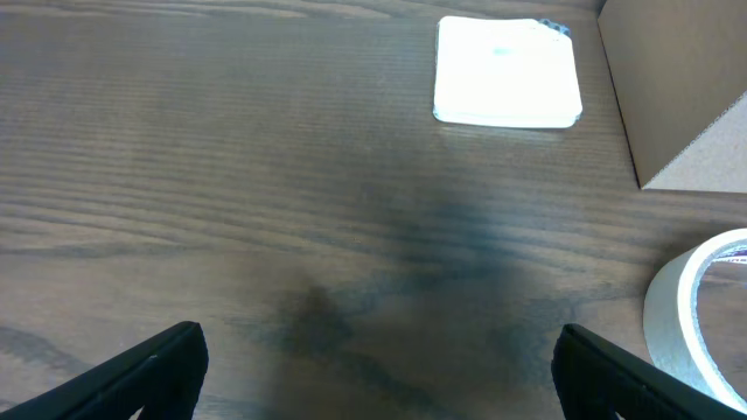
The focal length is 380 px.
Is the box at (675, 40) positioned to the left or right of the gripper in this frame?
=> Right.
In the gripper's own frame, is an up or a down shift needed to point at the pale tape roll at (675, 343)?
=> Down.
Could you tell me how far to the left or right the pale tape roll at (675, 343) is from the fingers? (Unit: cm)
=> Right: 11.5 centimetres.
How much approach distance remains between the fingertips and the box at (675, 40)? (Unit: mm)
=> 122 millimetres.
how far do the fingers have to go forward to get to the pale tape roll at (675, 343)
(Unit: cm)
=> 3.6 centimetres.
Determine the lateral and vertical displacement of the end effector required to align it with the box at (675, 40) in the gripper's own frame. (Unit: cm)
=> Right: 14.0 centimetres, up: 6.7 centimetres.
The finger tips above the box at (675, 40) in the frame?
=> No.
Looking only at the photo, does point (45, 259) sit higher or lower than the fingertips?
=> Higher.
